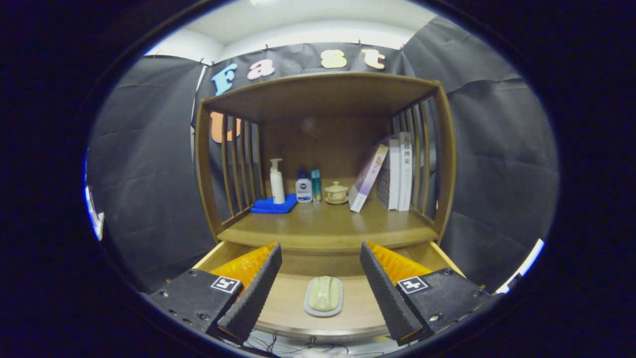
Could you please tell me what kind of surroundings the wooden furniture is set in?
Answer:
It stands in front of dark sheeting decorated with colourful letters.
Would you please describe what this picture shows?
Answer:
A fisheye view shows two gripper jaws in front of a wooden cabinet with bottles, a lidded pot and upright books on its shelf, and a pale green item on a light dish below.
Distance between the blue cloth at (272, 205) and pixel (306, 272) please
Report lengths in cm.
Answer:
approx 27.4 centimetres
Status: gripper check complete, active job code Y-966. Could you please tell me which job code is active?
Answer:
Job code Y-966.
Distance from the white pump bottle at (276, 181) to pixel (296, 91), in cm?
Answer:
The distance is about 35.9 centimetres.
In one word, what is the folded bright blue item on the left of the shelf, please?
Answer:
Cloth
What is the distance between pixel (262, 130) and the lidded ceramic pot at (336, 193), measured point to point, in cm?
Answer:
Roughly 41.9 centimetres in a straight line.
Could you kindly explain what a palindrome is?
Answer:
A palindrome is a word or phrase that reads the same forwards and backwards.
